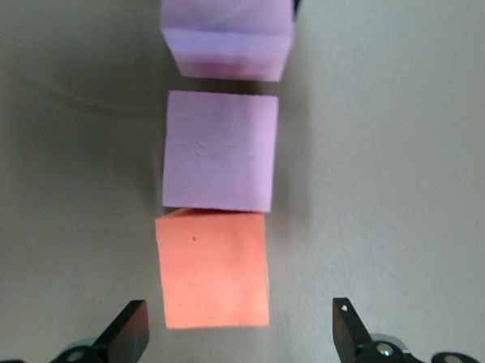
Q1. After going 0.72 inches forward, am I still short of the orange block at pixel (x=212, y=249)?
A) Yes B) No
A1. B) No

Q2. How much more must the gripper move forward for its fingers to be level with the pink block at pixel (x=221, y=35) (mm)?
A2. 6 millimeters

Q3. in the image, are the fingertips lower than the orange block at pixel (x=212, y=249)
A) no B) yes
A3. B) yes

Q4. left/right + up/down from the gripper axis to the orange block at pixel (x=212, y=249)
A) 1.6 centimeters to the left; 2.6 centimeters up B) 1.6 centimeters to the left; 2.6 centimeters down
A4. A) 1.6 centimeters to the left; 2.6 centimeters up

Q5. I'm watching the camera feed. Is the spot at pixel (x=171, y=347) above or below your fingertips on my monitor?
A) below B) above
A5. A) below

